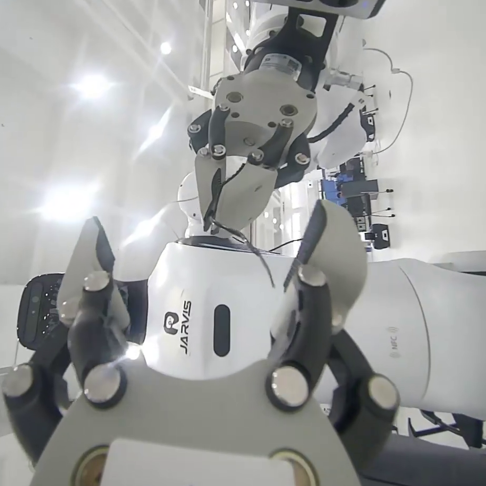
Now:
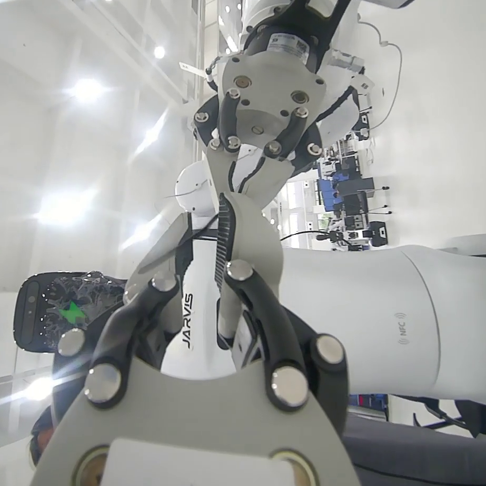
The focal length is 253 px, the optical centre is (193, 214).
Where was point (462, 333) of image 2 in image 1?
[452, 348]
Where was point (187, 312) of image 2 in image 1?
[185, 319]
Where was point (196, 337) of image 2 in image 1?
[193, 343]
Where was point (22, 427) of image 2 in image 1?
hidden
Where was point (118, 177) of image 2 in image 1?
[122, 173]
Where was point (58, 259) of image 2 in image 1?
[60, 253]
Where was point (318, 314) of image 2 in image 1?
hidden
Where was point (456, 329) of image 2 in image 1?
[447, 345]
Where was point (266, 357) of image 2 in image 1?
on the gripper
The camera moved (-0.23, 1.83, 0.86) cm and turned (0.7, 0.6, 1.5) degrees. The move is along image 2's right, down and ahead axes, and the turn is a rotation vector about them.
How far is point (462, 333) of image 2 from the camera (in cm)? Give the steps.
Match in image 1: (452, 348)
Lens distortion: too large to triangulate
Depth ≈ 27.7 cm
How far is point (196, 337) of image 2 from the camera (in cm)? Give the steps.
Match in image 1: (193, 343)
Lens distortion: small
With the camera's turn undone = (193, 343) rotated by (-0.7, -0.6, -1.5) degrees = (194, 347)
Shift in y = 347 − 337 = 10 px
Pixels from centre = 347 − 214 = 133 px
Depth = (focal length × move down − pixels from centre × move ahead) / shift = (253 × 1.83 − 133 × 0.86) / 10 = (462.99 − 114.38) / 10 = 348.61 / 10 = 34.9 cm
